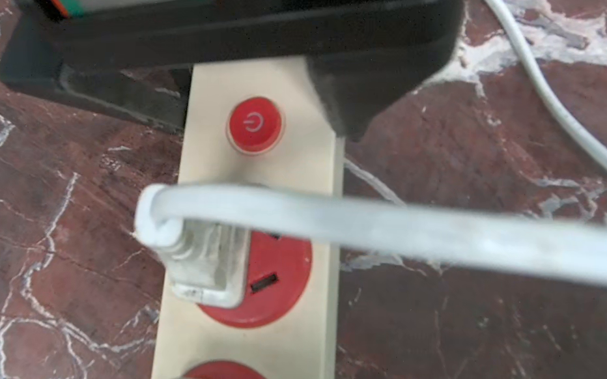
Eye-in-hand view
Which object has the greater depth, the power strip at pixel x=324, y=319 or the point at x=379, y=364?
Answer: The point at x=379, y=364 is deeper.
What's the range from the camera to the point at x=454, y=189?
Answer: Maybe 17.9 cm.
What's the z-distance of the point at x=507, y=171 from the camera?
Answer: It's 18.6 cm away.
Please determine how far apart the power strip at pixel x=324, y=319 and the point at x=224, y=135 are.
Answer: About 5.6 cm.
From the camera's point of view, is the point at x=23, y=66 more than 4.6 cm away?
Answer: Yes
